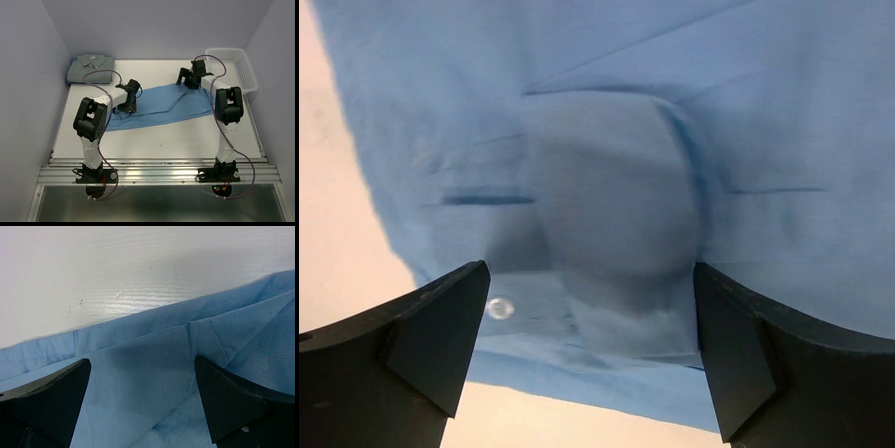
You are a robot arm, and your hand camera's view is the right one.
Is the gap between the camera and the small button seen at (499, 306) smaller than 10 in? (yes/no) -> Yes.
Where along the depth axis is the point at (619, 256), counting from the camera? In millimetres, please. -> 149 mm.
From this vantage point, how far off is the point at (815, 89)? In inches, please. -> 4.1 in.
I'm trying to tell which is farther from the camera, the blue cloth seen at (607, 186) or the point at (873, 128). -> The blue cloth seen at (607, 186).
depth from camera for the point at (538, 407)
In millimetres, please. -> 227 mm.
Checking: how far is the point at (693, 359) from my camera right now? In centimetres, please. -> 16.4 cm.
